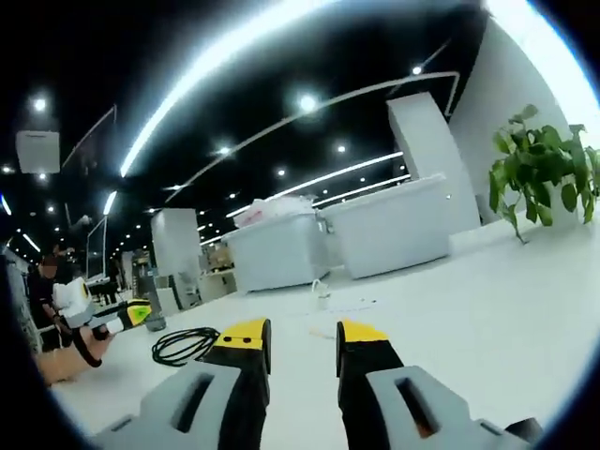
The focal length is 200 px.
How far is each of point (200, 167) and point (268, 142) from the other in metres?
1.498

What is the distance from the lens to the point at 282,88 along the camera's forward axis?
7.410 feet

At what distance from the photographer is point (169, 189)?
373.9cm

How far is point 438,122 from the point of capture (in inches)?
83.24

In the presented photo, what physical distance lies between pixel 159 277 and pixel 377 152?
5471mm

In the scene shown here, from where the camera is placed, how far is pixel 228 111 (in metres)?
2.397

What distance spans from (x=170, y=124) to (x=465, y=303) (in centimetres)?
342.7

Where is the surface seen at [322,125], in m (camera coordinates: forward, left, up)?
(3.396, -0.247, 1.887)

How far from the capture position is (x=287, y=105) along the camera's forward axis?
103.21 inches

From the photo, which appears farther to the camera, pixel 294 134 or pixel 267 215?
pixel 294 134

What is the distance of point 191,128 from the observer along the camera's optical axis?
2.450 metres

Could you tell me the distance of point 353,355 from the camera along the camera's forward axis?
6.9 cm

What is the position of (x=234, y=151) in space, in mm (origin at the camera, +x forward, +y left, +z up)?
(3168, 1311, 1310)

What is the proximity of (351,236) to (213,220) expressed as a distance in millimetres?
5736

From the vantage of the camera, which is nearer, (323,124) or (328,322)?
(328,322)

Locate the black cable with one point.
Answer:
[184, 345]

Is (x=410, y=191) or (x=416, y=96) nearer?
(x=410, y=191)

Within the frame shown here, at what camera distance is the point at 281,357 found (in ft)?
0.777

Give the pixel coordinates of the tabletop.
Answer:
(487,310)
